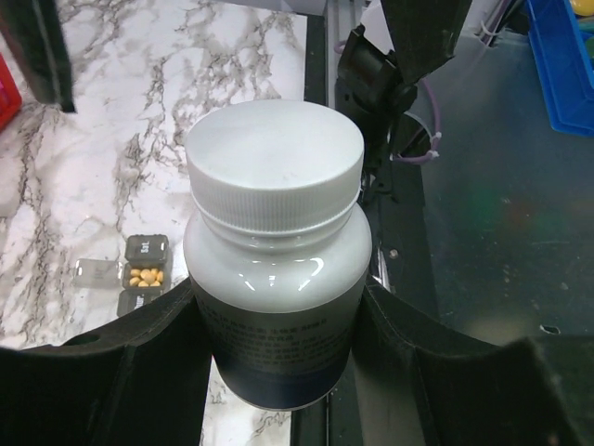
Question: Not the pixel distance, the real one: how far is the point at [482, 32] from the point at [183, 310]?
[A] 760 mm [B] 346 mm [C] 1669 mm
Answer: A

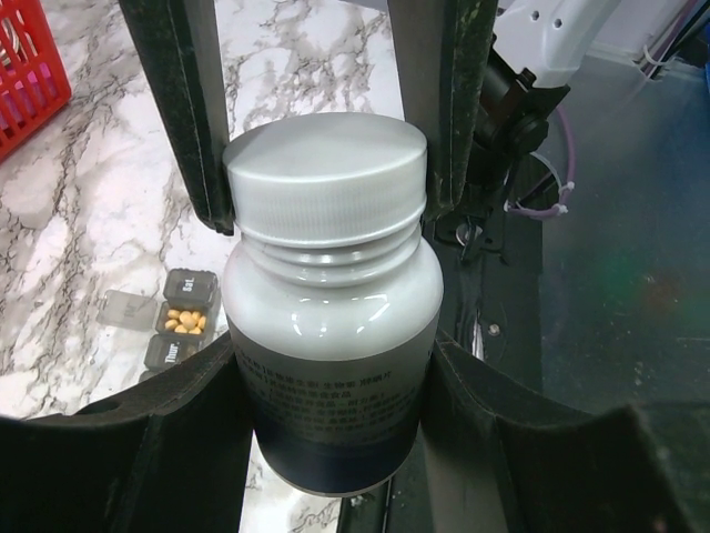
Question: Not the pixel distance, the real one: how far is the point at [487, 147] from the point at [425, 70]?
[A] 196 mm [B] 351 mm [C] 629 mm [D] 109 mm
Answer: B

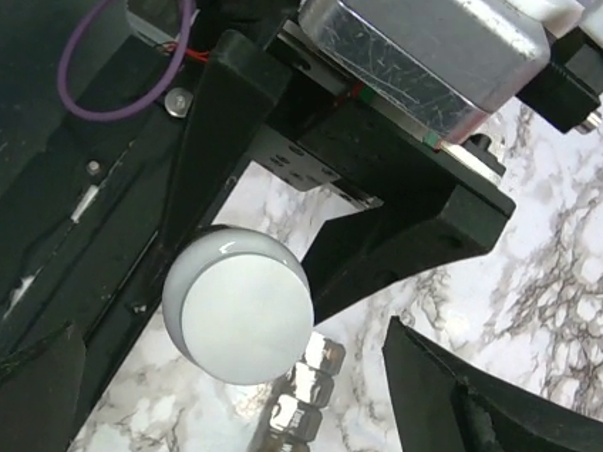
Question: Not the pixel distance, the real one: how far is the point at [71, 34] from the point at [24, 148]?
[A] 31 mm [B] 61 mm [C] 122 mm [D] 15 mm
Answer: C

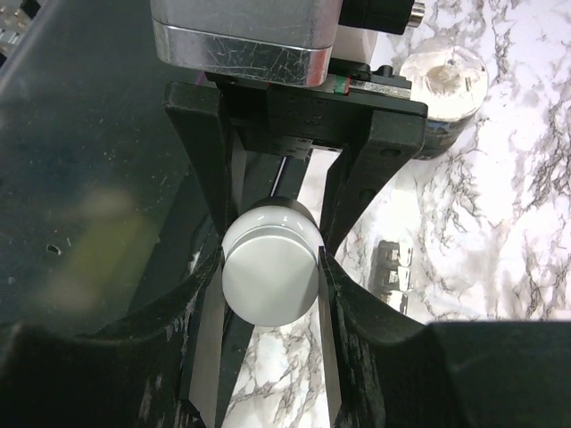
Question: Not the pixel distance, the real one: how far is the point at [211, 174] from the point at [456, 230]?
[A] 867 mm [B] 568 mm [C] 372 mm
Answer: C

